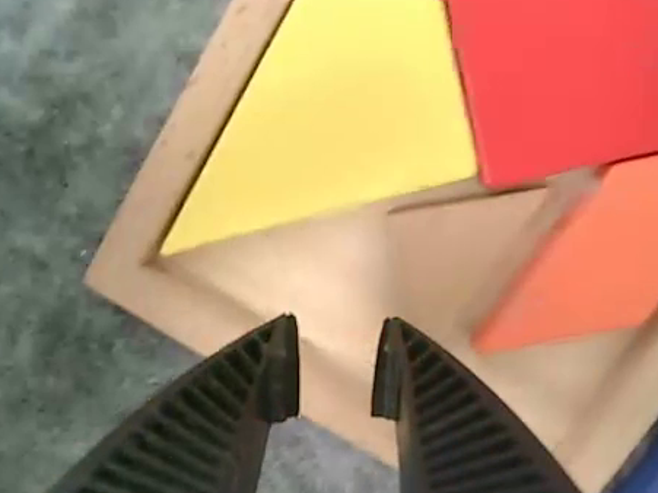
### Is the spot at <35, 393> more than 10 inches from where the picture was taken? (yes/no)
no

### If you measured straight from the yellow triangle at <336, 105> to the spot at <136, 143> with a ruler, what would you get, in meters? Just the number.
0.048

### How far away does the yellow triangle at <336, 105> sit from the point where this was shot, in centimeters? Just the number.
13.8

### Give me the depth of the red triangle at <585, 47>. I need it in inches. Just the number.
5.2

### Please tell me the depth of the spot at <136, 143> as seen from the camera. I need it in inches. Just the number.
6.0

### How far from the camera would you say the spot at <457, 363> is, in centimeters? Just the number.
11.0

